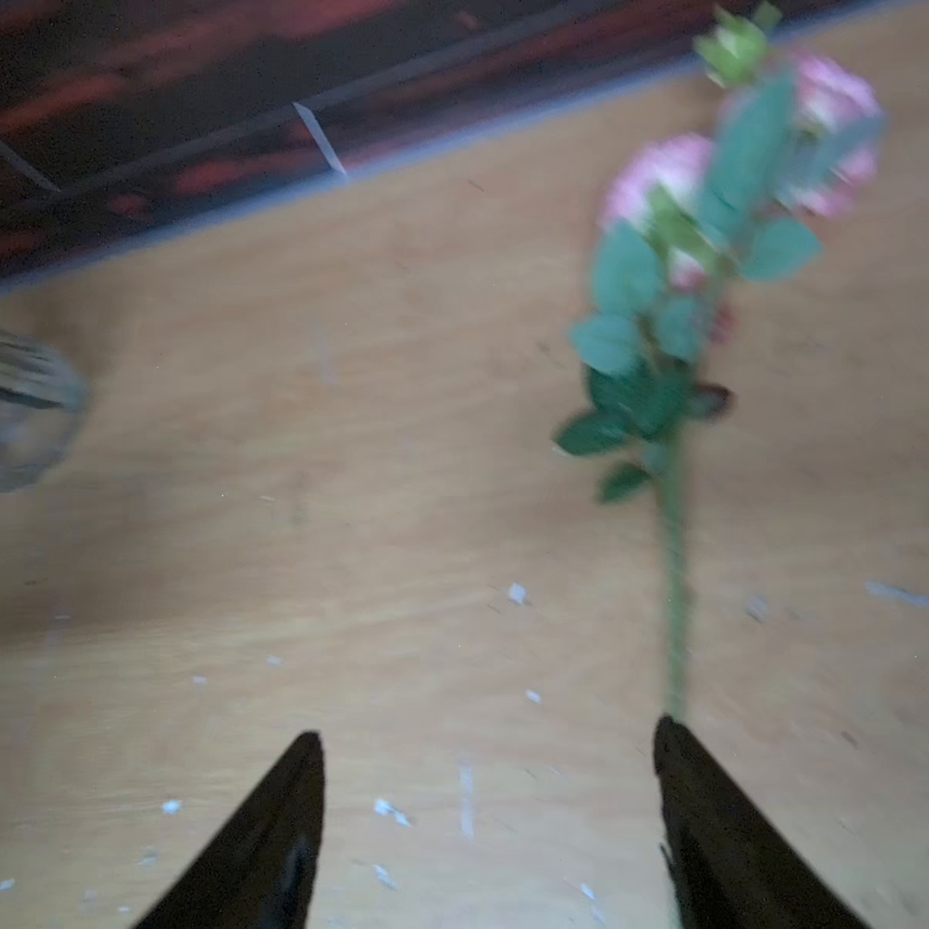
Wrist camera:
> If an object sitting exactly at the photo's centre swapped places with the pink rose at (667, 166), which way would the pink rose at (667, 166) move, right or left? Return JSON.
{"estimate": "left"}
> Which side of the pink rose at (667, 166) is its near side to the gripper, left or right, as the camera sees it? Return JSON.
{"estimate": "left"}
